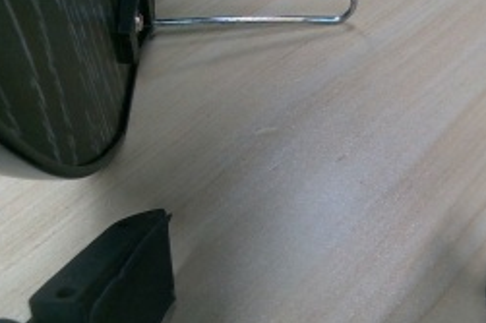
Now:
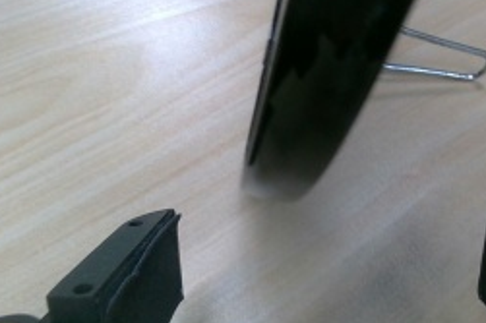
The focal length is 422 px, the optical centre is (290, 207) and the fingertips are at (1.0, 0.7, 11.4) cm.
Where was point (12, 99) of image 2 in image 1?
out of view
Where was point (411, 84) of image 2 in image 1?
[273, 35]
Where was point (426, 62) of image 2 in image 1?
[292, 10]
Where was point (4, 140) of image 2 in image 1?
out of view
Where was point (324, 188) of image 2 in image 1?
[172, 162]
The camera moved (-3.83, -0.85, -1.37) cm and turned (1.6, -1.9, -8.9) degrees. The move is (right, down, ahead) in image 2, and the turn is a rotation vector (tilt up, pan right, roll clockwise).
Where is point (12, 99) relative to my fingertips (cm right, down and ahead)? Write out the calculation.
In image 1: out of view, so can't triangulate
Depth by eye ≈ 14.8 cm
Right of the camera ≈ -9.9 cm
Down from the camera ≈ -3.8 cm
Offset = (right, down, depth) - fingertips = (-9.9, -3.8, 14.8) - (1.0, 0.7, 11.4) = (-10.9, -4.5, 3.4) cm
Between the fingers? no
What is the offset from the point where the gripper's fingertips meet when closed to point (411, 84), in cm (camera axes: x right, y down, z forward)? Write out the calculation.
In image 1: (273, 35)
Lens distortion: small
Corrected for the turn = (273, 35) rotated by (-1.6, 1.9, 8.9) degrees = (313, 49)
Parallax in x = 313 - 411 = -98 px
Pixels from centre = 313 - 290 = 23 px
Depth = (focal length * move right - pixels from centre * move ahead) / parallax = (422 * (-3.83) - 23 * (-1.37)) / (-98) = (-1616.26 - (-31.51)) / (-98) = -1584.75 / (-98) = 16.2 cm
Right of the camera = (x - centre x) * depth / focal length = (411 - 290) * 16.2 / 422 = 4.6 cm
Down from the camera = (y - centre y) * depth / focal length = (84 - 207) * 16.2 / 422 = -4.7 cm
Offset = (right, down, depth) - fingertips = (4.6, -4.7, 16.2) - (1.0, 0.7, 11.4) = (3.6, -5.4, 4.8) cm
Between the fingers? no
